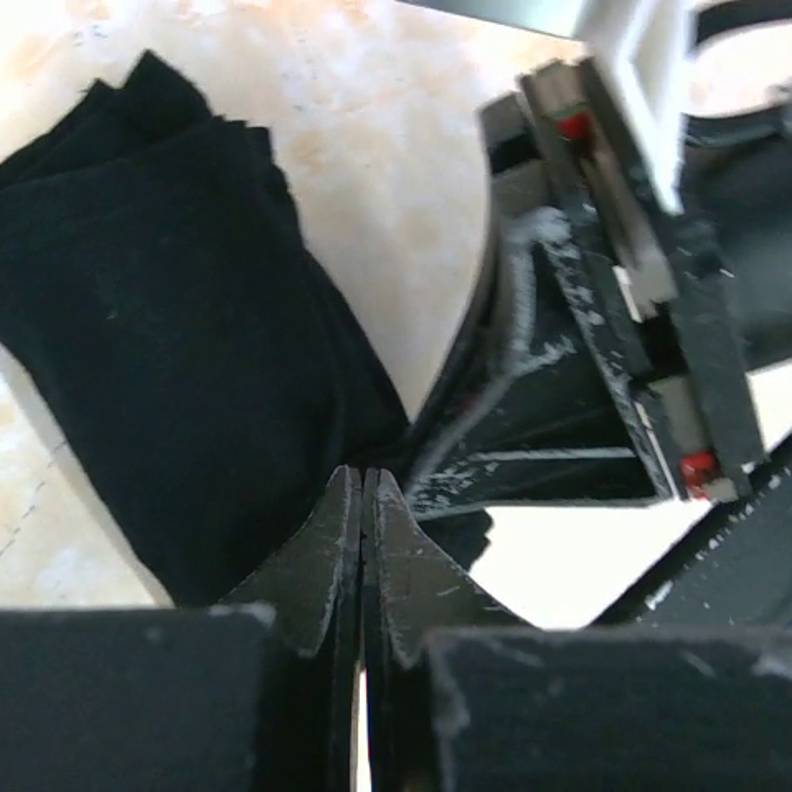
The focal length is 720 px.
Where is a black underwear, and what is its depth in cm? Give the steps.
Location: (149, 347)
Edge pixels: (53, 415), (300, 238)
Size in pixels = √((300 − 53)² + (415 − 238)²) = 304 px
Actual size ≈ 9.2 cm
Depth = focal length × actual size ÷ size in pixels = 720 × 9.2 ÷ 304 = 21.8 cm
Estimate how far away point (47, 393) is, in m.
0.199
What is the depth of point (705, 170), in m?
0.147
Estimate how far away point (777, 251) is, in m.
0.140
